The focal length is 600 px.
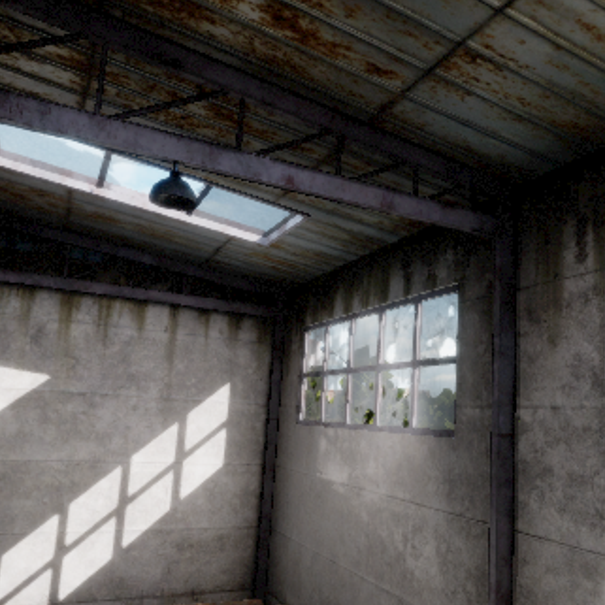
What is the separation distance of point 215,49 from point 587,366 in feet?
15.6

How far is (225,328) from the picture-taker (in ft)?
45.3

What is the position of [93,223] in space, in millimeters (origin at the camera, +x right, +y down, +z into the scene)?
(-3893, -1475, 11868)

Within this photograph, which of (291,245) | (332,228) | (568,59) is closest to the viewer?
(568,59)

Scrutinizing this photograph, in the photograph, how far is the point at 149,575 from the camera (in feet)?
40.7

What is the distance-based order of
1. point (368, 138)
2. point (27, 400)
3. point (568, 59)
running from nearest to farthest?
point (568, 59) → point (368, 138) → point (27, 400)

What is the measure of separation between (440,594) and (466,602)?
55 cm

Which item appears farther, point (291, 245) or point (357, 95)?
point (291, 245)

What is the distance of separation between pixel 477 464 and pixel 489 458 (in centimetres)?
23

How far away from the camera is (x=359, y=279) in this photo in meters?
10.9

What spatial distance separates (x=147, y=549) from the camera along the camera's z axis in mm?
12481

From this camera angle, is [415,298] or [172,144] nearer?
[172,144]

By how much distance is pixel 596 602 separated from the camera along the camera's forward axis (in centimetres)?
535

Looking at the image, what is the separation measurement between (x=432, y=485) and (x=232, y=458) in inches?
252

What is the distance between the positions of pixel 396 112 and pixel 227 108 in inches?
74.5

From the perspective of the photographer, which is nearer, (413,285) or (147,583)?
(413,285)

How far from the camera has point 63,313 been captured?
1258cm

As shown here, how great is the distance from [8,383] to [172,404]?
3104 millimetres

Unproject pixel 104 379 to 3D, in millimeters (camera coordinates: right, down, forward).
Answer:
(-3980, 1604, 12679)

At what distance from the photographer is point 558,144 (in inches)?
244

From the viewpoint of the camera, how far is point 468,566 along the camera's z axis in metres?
7.09

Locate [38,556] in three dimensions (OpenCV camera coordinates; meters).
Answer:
(-4.95, 4.85, 11.76)

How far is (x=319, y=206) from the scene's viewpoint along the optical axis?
903 centimetres
